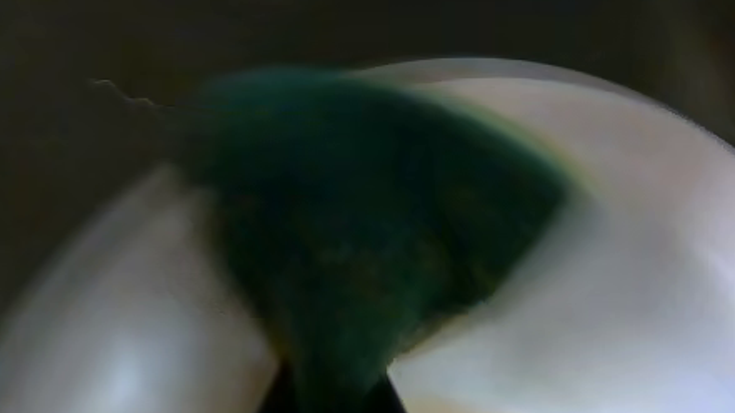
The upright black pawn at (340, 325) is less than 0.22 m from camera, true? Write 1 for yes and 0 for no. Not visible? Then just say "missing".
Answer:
missing
